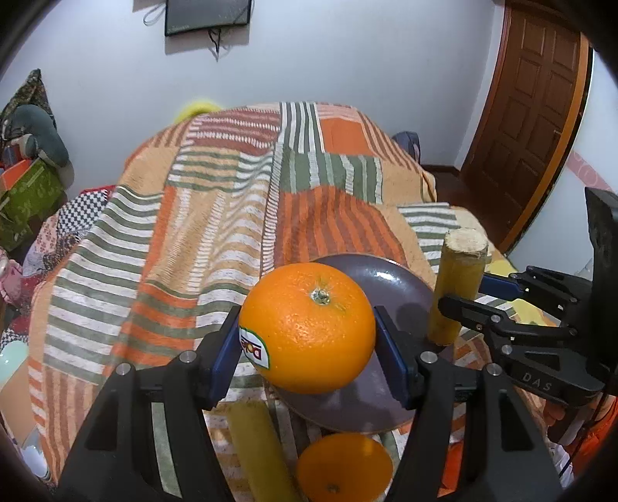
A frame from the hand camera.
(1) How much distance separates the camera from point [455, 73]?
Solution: roughly 114.3 cm
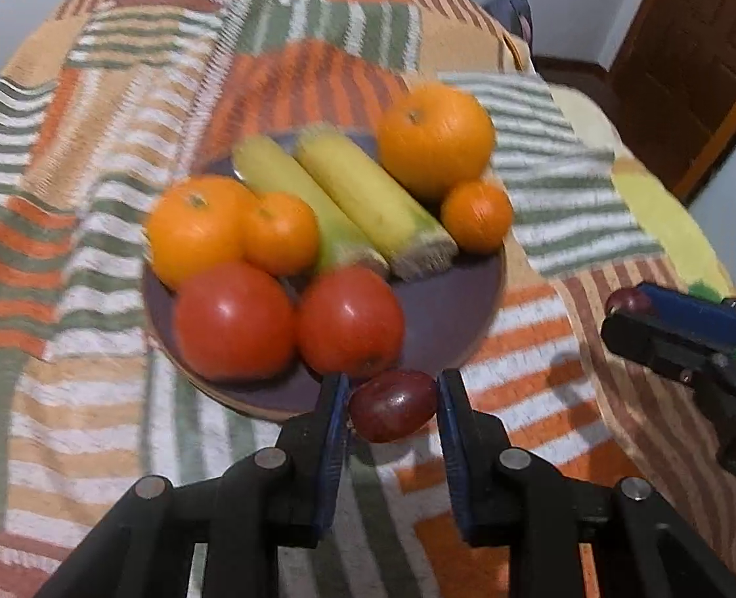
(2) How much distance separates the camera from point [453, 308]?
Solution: roughly 19.4 cm
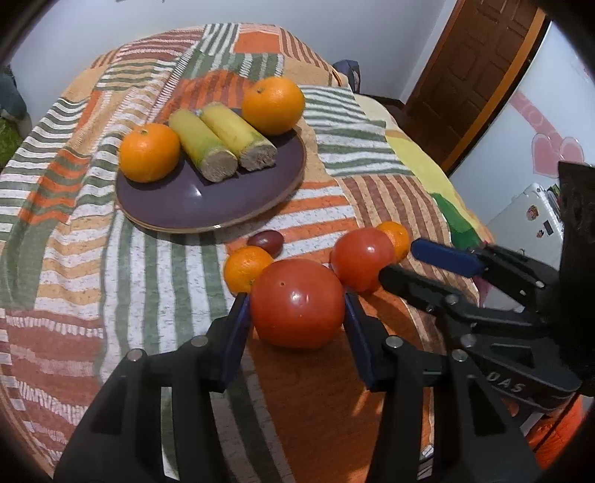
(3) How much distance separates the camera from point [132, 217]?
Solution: roughly 14.4 cm
